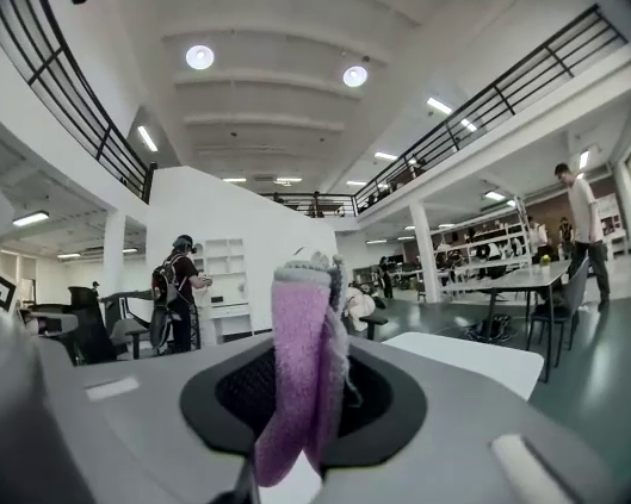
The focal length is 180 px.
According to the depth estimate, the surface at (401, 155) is 4.09 metres from the camera.
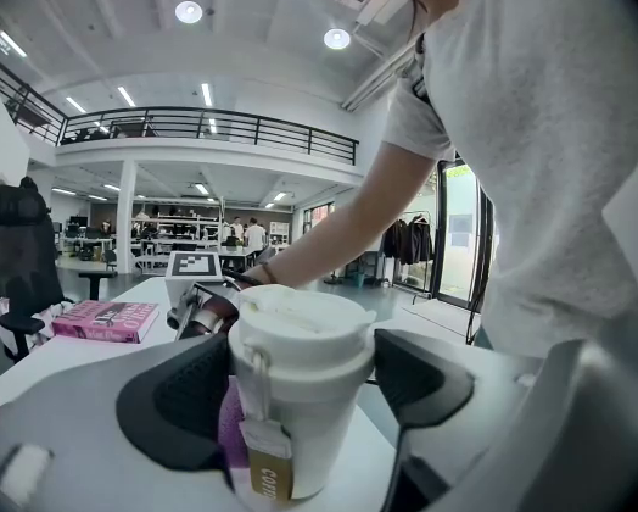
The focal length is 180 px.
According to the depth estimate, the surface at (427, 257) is 3.09 metres from the camera.
